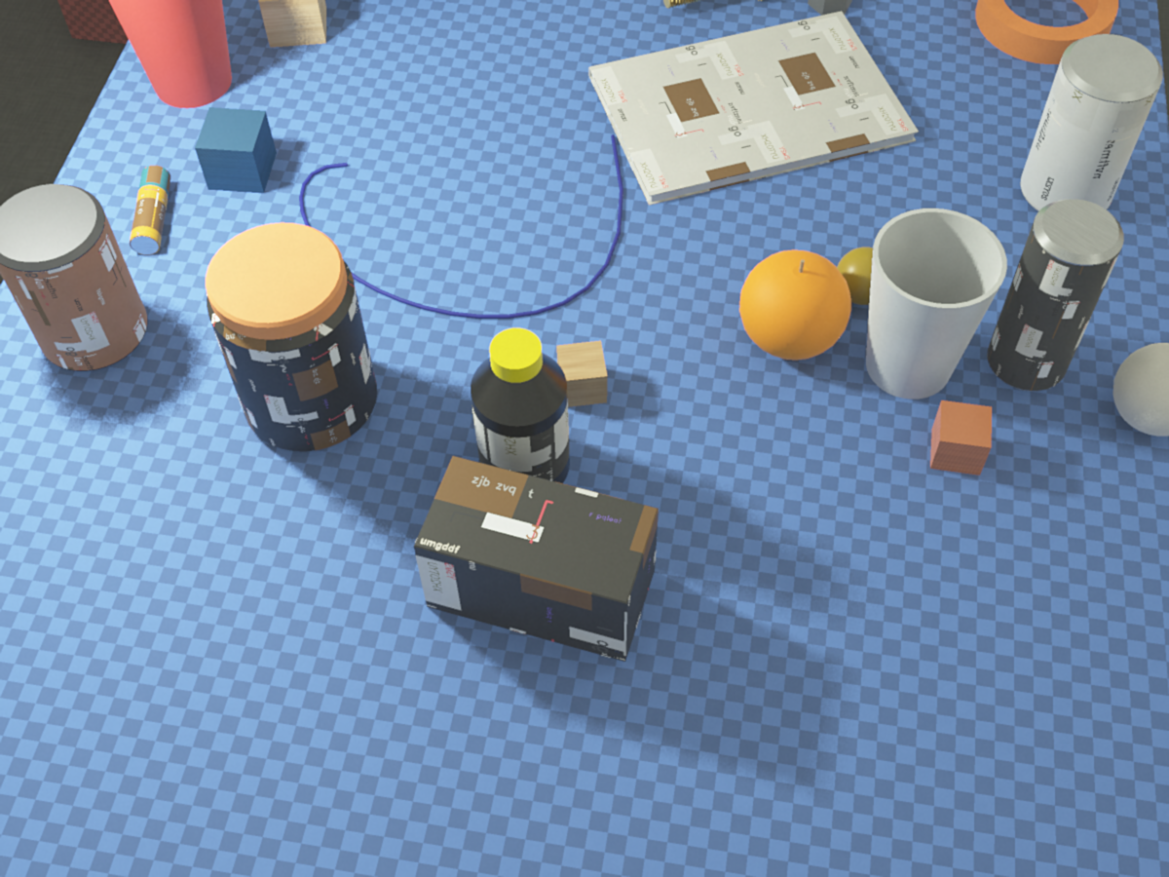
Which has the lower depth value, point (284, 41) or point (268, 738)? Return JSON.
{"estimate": "point (268, 738)"}
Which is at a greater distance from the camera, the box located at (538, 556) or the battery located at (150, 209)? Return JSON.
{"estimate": "battery"}
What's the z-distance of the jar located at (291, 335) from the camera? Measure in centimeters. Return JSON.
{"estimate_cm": 82.6}
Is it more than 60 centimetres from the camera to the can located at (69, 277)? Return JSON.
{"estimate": true}
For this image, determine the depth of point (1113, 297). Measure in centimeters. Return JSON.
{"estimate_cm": 98.9}
